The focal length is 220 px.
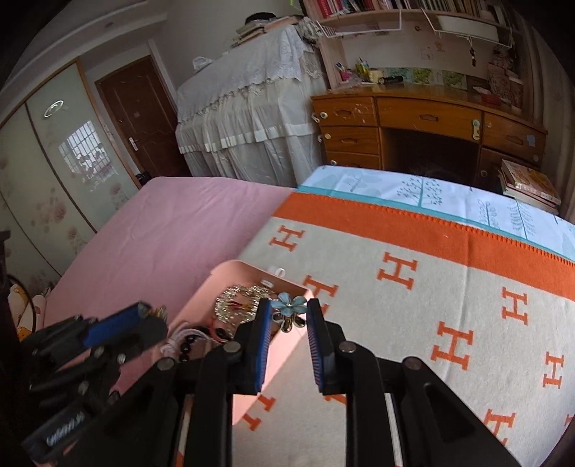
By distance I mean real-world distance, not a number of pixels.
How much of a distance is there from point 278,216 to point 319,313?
0.30 meters

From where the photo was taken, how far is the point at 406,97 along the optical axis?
2.184ft

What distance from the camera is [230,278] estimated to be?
0.29m

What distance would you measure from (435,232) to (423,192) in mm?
102

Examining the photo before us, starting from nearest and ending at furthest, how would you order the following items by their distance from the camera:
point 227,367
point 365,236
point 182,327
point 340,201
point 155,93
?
point 227,367 → point 182,327 → point 365,236 → point 340,201 → point 155,93

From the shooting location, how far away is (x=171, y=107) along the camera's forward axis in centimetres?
233.5

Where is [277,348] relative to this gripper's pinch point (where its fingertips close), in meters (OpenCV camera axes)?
(-0.011, 0.059, 0.062)

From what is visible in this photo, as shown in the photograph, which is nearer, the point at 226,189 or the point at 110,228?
the point at 226,189

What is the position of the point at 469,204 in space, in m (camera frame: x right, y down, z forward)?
(0.303, -0.071, 0.271)

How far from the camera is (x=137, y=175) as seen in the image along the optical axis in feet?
7.17

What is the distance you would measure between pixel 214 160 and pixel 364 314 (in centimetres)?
174.4

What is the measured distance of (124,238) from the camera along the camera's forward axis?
925 millimetres

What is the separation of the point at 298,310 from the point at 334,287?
150mm

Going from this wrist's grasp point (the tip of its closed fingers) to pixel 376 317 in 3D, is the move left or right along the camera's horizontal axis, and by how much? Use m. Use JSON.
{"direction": "right", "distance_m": 0.094}

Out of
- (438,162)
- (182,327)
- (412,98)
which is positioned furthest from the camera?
(438,162)

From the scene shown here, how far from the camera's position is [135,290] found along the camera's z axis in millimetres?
595

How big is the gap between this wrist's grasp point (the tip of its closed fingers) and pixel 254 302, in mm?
142

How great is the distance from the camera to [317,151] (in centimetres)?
123.7

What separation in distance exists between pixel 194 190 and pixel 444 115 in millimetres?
1171

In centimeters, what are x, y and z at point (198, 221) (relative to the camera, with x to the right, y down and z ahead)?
(-32.0, -9.5, 73.9)

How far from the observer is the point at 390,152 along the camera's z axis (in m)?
1.01

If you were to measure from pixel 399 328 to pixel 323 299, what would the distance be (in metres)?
0.10

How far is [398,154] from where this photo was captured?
1.06 metres

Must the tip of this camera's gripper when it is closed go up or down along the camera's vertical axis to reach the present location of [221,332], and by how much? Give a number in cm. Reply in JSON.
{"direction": "down", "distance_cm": 6.4}

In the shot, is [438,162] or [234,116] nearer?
[438,162]

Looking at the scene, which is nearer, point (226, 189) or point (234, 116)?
point (226, 189)

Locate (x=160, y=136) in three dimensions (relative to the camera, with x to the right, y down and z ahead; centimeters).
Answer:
(-177.9, -155.2, 240.5)
